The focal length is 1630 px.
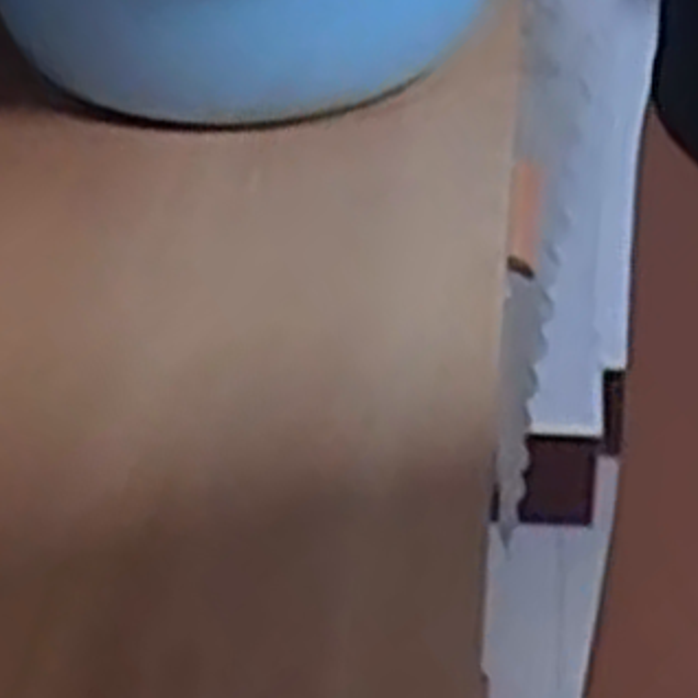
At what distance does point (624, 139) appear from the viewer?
54.09 inches

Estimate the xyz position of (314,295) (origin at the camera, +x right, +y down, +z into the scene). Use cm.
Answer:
(-1.7, -2.6, 79.3)

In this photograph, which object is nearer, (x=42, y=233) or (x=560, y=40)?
(x=42, y=233)

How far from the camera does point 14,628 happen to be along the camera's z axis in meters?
0.61

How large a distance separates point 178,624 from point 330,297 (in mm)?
227

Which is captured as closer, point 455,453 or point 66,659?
point 66,659

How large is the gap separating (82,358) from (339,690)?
0.24 meters

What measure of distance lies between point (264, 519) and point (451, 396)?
11.3 cm

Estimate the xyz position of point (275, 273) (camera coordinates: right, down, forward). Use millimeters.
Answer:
(-36, -38, 809)

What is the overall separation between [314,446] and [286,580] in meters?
0.09

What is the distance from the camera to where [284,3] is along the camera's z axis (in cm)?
85.4

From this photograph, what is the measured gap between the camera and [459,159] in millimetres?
880

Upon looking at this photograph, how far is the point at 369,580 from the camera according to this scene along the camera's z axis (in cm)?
63.7

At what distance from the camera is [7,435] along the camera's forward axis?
2.332 feet

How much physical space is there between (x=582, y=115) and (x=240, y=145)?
504 millimetres

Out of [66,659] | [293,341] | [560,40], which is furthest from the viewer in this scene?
[560,40]

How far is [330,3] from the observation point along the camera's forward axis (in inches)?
33.94

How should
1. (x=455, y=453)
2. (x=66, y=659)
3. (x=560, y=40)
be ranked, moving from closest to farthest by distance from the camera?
(x=66, y=659) < (x=455, y=453) < (x=560, y=40)

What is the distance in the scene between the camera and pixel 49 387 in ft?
2.42

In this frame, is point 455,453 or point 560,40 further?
point 560,40

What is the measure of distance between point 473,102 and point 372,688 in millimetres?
428

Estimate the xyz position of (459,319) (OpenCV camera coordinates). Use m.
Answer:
(0.052, -0.014, 0.770)

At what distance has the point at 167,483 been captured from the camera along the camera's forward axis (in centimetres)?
68.4
